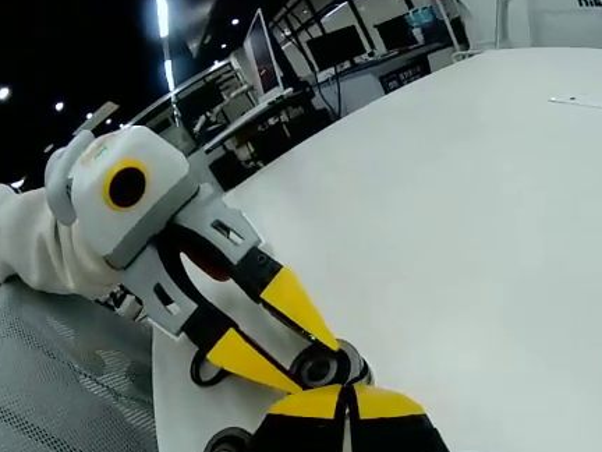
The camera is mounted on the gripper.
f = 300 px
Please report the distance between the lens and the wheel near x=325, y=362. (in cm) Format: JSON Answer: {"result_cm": 13.1}
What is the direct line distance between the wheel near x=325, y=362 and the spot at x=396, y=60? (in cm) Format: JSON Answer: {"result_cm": 222.2}
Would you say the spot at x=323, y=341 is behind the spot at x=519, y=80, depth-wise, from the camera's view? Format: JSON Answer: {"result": false}
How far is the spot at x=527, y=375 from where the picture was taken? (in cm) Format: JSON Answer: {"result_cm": 8.6}
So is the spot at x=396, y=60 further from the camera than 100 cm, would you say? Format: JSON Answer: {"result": true}
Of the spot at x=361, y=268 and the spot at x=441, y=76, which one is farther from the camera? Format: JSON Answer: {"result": "spot at x=441, y=76"}
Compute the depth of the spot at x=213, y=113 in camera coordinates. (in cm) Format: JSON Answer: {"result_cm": 364.0}
